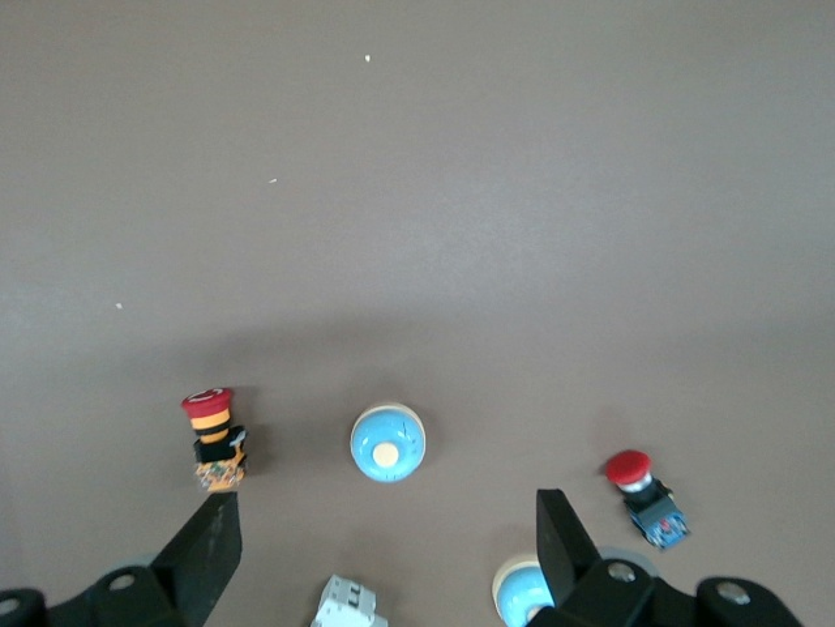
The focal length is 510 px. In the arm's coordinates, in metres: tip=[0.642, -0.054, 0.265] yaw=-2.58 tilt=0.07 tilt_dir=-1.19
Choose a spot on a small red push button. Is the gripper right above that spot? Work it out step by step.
Small red push button: pixel (642, 490)
Going straight down, the gripper lands at: (400, 371)
Gap right in the image: about 0.199 m
Gap up in the image: about -0.098 m
Image right, in the arm's axes = (cos(yaw), sin(yaw)) = (cos(-2.58), sin(-2.58)) = (-0.846, -0.533)
Image up, in the arm's axes = (-sin(yaw), cos(yaw)) = (0.533, -0.846)
Move = gap right * image right + gap up * image up = 0.199 * (-0.846, -0.533) + (-0.098) * (0.533, -0.846) = (-0.221, -0.023) m
Goal = tip + move = (0.642, -0.054) + (-0.221, -0.023) = (0.421, -0.077) m
Length of the move = sqrt((-0.221)^2 + (-0.023)^2) = 0.222 m
Lined up (within 0.02 m)? 0.222 >= 0.02, so no
